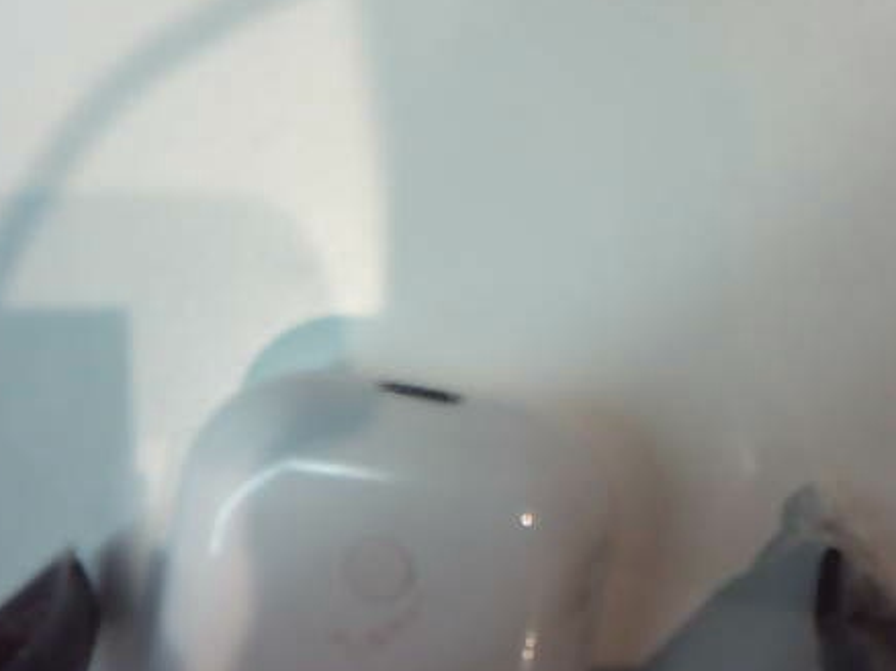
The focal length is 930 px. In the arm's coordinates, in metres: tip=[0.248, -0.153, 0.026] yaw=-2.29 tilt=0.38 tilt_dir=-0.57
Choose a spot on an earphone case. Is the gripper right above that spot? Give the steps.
Earphone case: at (385, 549)
Spot straight below the gripper: (452, 593)
Gap right in the picture ≈ -0.005 m
Gap up in the picture ≈ 0.010 m
Picture right, in the arm's axes = (cos(yaw), sin(yaw)) = (cos(-2.29), sin(-2.29)) = (-0.659, -0.752)
Picture up, in the arm's axes = (-sin(yaw), cos(yaw)) = (0.752, -0.659)
Move = gap right · picture right + gap up · picture up = -0.005 · (-0.659, -0.752) + 0.010 · (0.752, -0.659) = (0.011, -0.003) m
Target = tip + move = (0.248, -0.153) + (0.011, -0.003) = (0.259, -0.156) m
Distance to move = √(0.011² + (-0.003)²) = 0.011 m
Lined up (within 0.02 m)? 0.011 < 0.02, so yes
